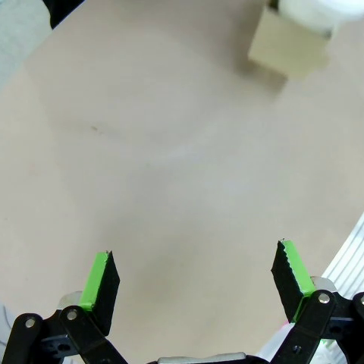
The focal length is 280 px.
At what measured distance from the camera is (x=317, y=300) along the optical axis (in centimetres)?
8.8

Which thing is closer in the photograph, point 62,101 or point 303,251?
point 62,101

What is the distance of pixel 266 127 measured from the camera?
400 millimetres

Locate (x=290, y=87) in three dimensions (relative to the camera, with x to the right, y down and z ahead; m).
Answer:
(0.176, -0.153, 0.405)

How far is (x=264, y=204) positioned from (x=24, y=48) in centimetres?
136.8

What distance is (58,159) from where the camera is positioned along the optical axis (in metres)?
0.368

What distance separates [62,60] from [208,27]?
0.775ft

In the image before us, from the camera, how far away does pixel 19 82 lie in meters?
0.360

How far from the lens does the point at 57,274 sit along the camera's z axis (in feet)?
1.204

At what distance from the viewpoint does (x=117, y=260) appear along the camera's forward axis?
376mm

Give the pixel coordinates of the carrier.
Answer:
(293, 47)

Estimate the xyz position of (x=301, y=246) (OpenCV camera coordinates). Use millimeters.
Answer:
(192, 104, 406)

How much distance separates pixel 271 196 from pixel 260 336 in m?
0.238

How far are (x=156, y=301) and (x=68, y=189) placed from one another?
208 millimetres

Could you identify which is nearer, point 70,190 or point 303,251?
point 70,190

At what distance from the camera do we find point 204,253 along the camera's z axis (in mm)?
389

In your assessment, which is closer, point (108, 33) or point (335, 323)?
point (335, 323)

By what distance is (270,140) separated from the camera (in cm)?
40.0
